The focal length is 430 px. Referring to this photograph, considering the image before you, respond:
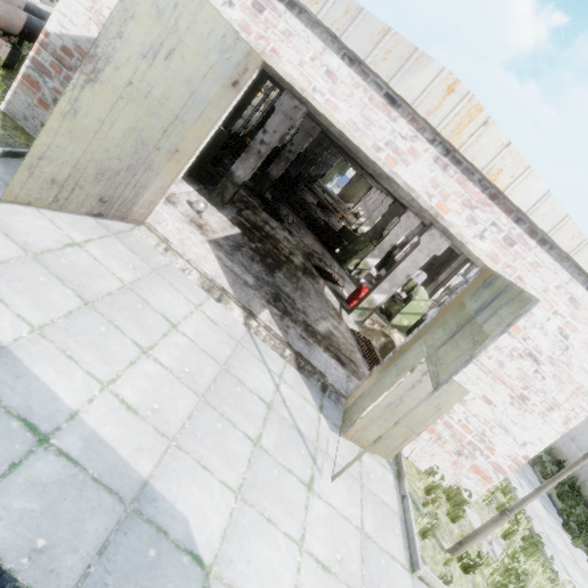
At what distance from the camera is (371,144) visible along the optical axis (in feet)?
24.7

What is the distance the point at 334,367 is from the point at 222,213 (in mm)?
6073

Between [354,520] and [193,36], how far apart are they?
738 centimetres

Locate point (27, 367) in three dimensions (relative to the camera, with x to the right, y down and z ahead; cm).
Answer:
(-273, 75, 439)

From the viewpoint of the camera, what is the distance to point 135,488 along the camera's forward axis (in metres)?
4.22

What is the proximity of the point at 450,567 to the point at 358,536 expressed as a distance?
7.45 ft

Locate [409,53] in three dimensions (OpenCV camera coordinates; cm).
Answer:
(188, -392, 685)

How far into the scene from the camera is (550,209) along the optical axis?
23.7 feet

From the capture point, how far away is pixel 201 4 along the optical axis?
576cm

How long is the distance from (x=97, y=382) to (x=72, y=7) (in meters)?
6.96

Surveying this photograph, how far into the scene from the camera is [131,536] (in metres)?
3.85

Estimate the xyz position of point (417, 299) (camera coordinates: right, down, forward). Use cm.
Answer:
(491, 22, 1694)

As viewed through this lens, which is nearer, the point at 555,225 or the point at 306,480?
the point at 306,480

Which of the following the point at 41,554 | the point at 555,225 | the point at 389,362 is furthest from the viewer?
the point at 389,362

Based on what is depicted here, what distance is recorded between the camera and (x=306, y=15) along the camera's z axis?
712 centimetres

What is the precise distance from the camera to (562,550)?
11.7 meters

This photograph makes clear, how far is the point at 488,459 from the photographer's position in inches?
352

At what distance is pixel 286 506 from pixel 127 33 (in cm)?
636

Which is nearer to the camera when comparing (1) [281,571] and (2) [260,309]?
(1) [281,571]

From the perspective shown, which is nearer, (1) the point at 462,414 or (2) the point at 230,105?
(2) the point at 230,105

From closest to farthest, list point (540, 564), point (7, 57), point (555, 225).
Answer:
point (555, 225)
point (540, 564)
point (7, 57)

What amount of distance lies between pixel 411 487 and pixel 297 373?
10.2 ft

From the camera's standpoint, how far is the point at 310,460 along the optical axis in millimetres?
6633
